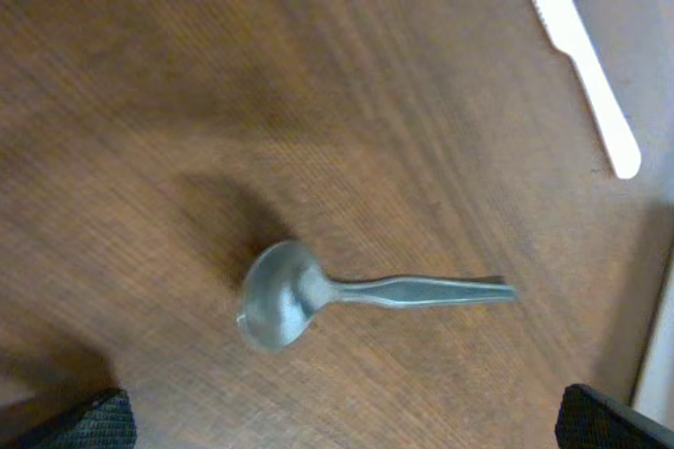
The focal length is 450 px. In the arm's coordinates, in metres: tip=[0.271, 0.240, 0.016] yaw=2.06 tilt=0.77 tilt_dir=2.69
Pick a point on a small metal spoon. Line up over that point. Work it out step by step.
Small metal spoon: pixel (288, 287)
Going straight down, the gripper lands at: (266, 372)
Gap right in the picture: about 0.001 m
Gap up in the picture: about 0.023 m
Picture right, in the arm's axes = (cos(yaw), sin(yaw)) = (cos(2.06), sin(2.06)) = (-0.470, 0.883)
Picture up, in the arm's axes = (-sin(yaw), cos(yaw)) = (-0.883, -0.470)
Move = gap right * picture right + gap up * picture up = 0.001 * (-0.470, 0.883) + 0.023 * (-0.883, -0.470) = (-0.021, -0.010) m
Target = tip + move = (0.271, 0.240) + (-0.021, -0.010) = (0.250, 0.230) m
Distance to move = sqrt((-0.021)^2 + (-0.010)^2) = 0.023 m
Already lined up (within 0.02 m)? 0.023 >= 0.02, so no
